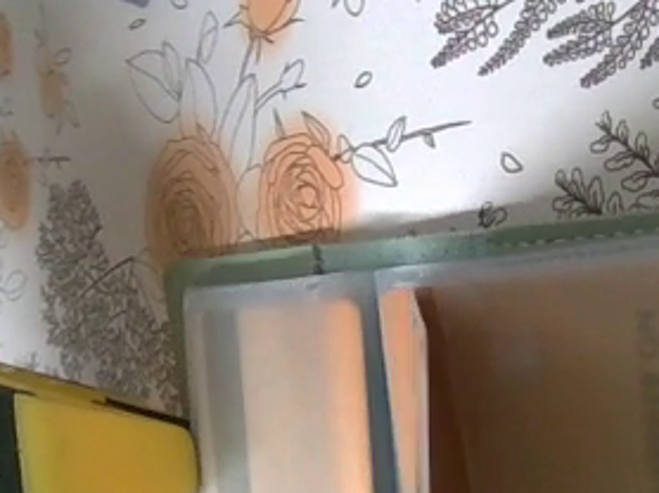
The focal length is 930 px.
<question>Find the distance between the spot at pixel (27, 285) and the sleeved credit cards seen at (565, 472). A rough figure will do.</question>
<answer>21cm</answer>
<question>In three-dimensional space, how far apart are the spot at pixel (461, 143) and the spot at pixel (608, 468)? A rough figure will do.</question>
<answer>6cm</answer>
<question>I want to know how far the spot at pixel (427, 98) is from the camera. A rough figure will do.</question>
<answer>15cm</answer>
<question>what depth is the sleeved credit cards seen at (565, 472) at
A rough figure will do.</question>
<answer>11cm</answer>
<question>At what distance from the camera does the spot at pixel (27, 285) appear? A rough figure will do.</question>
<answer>29cm</answer>
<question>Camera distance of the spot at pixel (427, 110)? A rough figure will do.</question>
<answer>15cm</answer>
